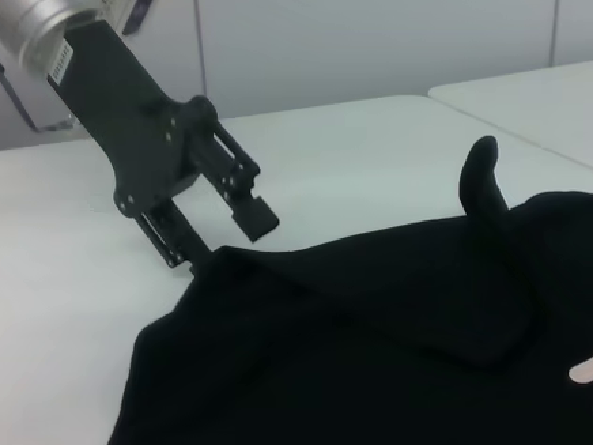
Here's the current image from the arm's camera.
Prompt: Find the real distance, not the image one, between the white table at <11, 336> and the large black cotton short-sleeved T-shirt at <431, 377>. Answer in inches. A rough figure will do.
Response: 9 in

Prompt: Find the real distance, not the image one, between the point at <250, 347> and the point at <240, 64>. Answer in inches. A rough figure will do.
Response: 19 in

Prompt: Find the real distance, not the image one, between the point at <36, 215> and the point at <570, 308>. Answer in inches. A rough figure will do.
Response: 15 in

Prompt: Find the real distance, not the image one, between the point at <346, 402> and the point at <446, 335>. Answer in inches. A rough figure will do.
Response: 3 in

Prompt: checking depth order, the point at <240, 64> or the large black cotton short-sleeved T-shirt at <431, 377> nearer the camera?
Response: the large black cotton short-sleeved T-shirt at <431, 377>

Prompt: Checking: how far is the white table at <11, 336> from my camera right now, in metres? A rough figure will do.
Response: 0.45 m

